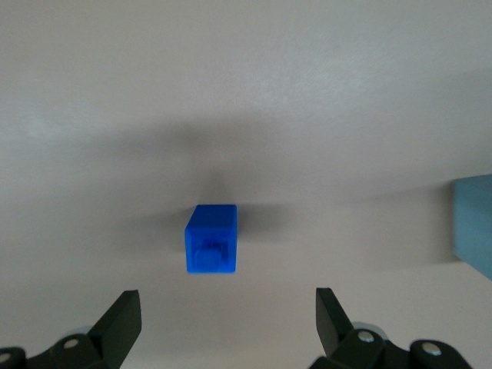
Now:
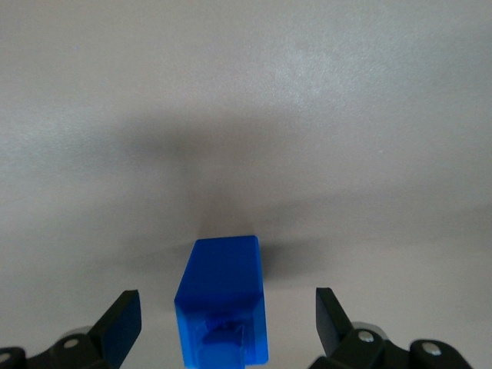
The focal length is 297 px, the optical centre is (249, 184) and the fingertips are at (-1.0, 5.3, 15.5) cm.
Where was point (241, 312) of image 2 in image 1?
[221, 238]
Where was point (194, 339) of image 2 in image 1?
[194, 248]
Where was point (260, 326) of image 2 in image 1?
[232, 248]
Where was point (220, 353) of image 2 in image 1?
[208, 258]
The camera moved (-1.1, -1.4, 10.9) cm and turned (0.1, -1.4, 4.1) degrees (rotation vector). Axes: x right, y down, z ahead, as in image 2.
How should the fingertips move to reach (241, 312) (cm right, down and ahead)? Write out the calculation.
In image 1: (221, 238)
Lens distortion: small
With the camera's turn undone = (221, 238) rotated by (-0.1, 1.4, -4.1) degrees = (232, 240)
Disparity in y = 240 - 312 = -72 px
Pixels from centre = 240 - 184 = 56 px
Depth = (focal length * move down - pixels from centre * move ahead) / disparity = (297 * (-1.4) - 56 * 10.9) / (-72) = (-415.8 - 610.4) / (-72) = -1026.2 / (-72) = 14.3 cm
Right of the camera = (x - centre x) * depth / focal length = (241 - 249) * 14.3 / 297 = -0.4 cm
Down from the camera = (y - centre y) * depth / focal length = (312 - 184) * 14.3 / 297 = 6.2 cm
From the fingertips = (right, down, depth) - fingertips = (-0.4, 6.2, 14.3) - (-1.0, 5.3, 15.5) = (0.6, 0.9, -1.2) cm
Is that point where the fingertips would close? yes
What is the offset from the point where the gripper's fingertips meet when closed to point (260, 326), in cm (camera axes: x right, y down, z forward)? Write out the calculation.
In image 1: (232, 248)
Lens distortion: small
With the camera's turn undone = (232, 248) rotated by (-0.1, 1.4, -4.1) degrees = (244, 249)
Disparity in y = 249 - 326 = -77 px
Pixels from centre = 249 - 184 = 65 px
Depth = (focal length * move down - pixels from centre * move ahead) / disparity = (297 * (-1.4) - 65 * 10.9) / (-77) = (-415.8 - 708.5) / (-77) = -1124.3 / (-77) = 14.6 cm
Right of the camera = (x - centre x) * depth / focal length = (260 - 249) * 14.6 / 297 = 0.5 cm
Down from the camera = (y - centre y) * depth / focal length = (326 - 184) * 14.6 / 297 = 7.0 cm
From the fingertips = (right, down, depth) - fingertips = (0.5, 7.0, 14.6) - (-1.0, 5.3, 15.5) = (1.5, 1.7, -0.9) cm
Is that point where the fingertips would close? maybe
